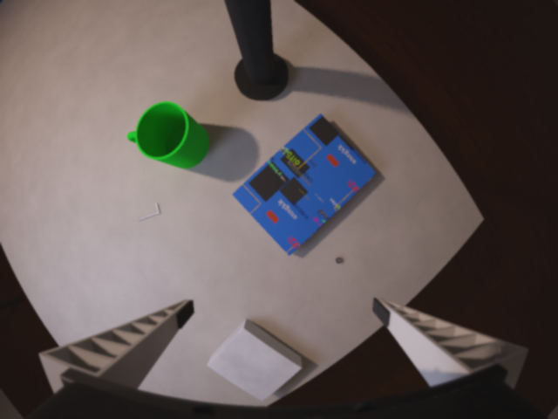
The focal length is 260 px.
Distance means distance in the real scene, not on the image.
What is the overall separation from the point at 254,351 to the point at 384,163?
1.223 feet

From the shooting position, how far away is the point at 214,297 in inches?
16.40

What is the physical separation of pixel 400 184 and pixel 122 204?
0.485m

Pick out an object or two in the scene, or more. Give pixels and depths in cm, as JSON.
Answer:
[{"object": "hex key", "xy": [151, 215], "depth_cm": 41.1}, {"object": "book", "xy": [304, 184], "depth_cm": 38.4}, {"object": "box", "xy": [255, 360], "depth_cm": 38.0}, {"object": "mug", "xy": [168, 133], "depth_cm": 40.3}]

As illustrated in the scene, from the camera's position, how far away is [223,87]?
407 mm

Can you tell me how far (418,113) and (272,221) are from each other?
1.363 m

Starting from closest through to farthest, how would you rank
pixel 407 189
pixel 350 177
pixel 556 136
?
1. pixel 350 177
2. pixel 407 189
3. pixel 556 136

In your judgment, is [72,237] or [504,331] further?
[504,331]

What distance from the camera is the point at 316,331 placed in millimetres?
416

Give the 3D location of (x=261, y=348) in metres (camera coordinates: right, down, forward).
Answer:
(-0.027, 0.222, 0.380)

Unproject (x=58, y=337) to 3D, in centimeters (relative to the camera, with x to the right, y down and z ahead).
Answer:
(-53.6, 31.1, 42.7)

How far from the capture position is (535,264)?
1323mm

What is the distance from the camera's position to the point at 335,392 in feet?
4.482

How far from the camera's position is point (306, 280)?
0.414 m

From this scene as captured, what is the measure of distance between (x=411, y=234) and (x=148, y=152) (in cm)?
43.4

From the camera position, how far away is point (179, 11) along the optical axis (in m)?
0.404

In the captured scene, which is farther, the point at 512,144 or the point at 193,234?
the point at 512,144

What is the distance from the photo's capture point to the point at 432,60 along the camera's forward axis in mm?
1301
